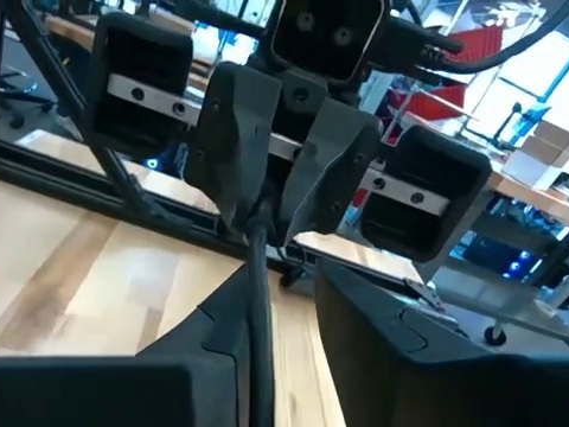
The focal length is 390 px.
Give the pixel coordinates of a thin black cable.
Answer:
(259, 285)

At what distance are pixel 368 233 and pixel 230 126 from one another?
9.0 cm

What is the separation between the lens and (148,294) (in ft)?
1.412

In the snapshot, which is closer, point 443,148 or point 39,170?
point 443,148

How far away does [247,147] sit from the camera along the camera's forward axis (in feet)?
0.449

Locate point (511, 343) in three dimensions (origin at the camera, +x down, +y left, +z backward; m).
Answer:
(0.747, -1.303, -2.269)

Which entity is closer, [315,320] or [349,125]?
[349,125]

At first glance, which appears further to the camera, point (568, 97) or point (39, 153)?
point (568, 97)

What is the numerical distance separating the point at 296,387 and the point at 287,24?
1.172ft

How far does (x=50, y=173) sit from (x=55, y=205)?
0.233ft

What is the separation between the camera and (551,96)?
3.674 meters

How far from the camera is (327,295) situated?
0.303ft

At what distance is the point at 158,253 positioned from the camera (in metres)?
0.502

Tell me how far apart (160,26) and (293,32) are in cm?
6.3

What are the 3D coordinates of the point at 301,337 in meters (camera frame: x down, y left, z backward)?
(0.154, -0.021, -0.481)

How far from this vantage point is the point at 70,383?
33 millimetres

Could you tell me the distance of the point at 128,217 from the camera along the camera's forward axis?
0.532 m

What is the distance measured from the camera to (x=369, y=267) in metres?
0.709
